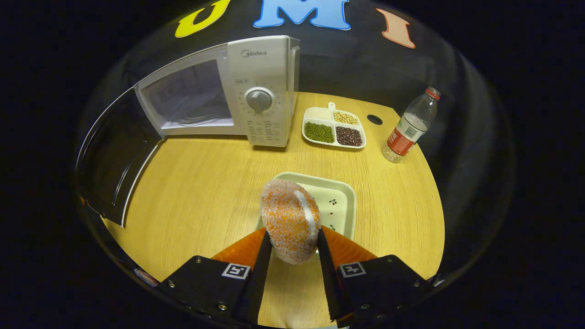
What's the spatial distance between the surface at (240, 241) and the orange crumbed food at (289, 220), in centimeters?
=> 5.0 cm
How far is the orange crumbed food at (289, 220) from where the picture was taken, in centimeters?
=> 12.1 cm
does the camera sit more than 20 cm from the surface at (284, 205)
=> no
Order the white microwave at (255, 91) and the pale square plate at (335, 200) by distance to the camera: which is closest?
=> the white microwave
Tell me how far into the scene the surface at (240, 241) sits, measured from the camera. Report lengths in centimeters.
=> 10.5 cm
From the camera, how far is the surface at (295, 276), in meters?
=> 0.168 m
